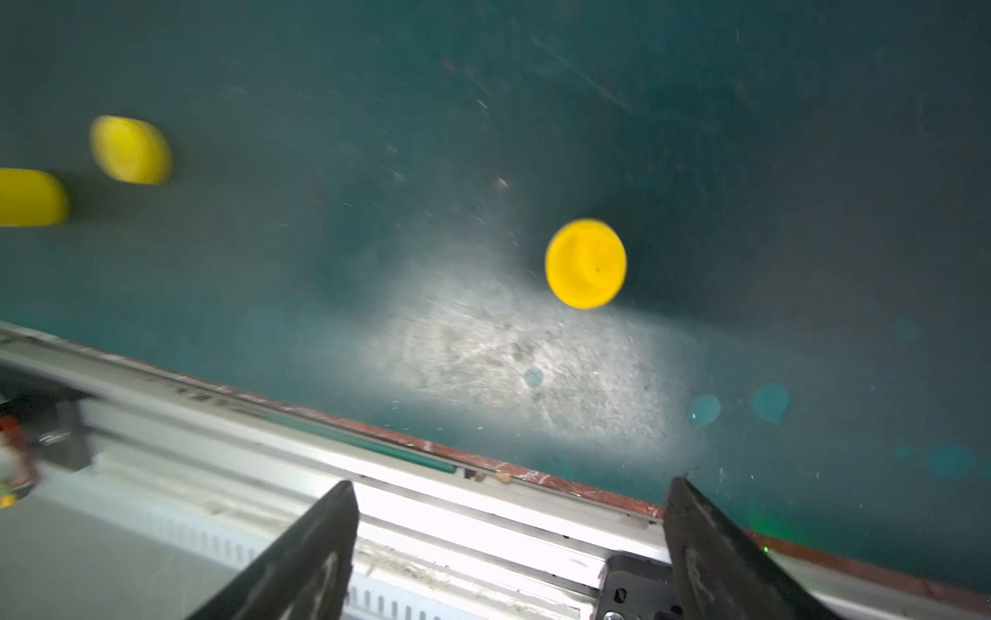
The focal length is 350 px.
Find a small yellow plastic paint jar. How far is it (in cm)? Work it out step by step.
Position in the image: (585, 263)
Edges: (545, 264), (626, 264)
Size in the image = 626 - 545 = 81 px
Physical size ≈ 3.0 cm
Depth = focal length * physical size / size in the image = 350 * 3.0 / 81 = 13.0 cm
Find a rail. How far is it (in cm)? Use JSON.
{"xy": [482, 515], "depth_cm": 21.5}
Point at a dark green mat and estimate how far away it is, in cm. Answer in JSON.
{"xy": [751, 161], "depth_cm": 14.4}
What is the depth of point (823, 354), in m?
0.15
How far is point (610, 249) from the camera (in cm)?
13.0
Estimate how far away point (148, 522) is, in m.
0.28
